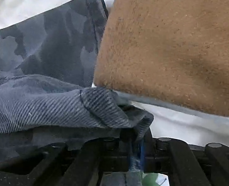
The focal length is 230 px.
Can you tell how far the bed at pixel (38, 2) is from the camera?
That's 22.4 centimetres.
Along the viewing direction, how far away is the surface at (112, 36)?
Maybe 8.3 centimetres.
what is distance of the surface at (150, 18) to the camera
The depth is 7.7 centimetres.
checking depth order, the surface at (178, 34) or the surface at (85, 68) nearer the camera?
The surface at (178, 34) is the nearer one.
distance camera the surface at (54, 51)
It's 19.8 centimetres away.
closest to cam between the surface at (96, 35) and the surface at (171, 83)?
The surface at (171, 83), it seems.
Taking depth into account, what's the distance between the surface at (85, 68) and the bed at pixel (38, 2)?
They're about 9.8 centimetres apart.
